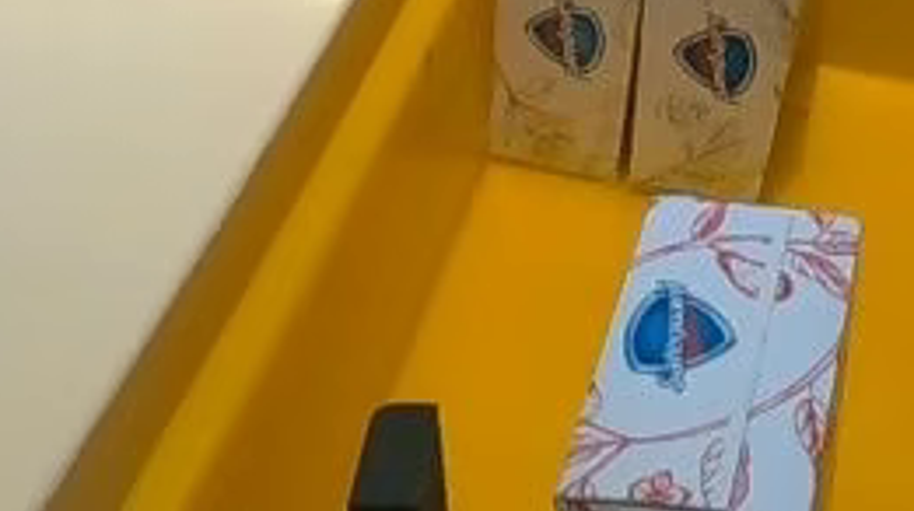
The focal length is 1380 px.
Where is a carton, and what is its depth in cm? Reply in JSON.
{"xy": [698, 446], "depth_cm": 18.9}
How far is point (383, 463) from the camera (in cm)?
15.7
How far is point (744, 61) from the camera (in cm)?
32.3
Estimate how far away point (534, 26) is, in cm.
33.2
